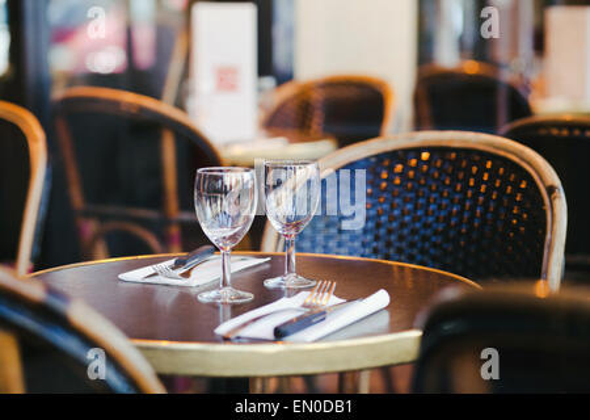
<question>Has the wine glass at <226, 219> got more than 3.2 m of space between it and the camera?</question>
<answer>No</answer>
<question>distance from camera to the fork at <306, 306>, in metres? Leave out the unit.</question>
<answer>1.32</answer>
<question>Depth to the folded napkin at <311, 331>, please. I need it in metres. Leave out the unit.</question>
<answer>1.23</answer>
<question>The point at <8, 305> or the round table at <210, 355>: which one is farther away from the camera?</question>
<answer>round table at <210, 355></answer>
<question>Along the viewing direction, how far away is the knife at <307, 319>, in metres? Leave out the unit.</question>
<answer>1.24</answer>
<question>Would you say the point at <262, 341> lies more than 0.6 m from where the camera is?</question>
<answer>Yes</answer>
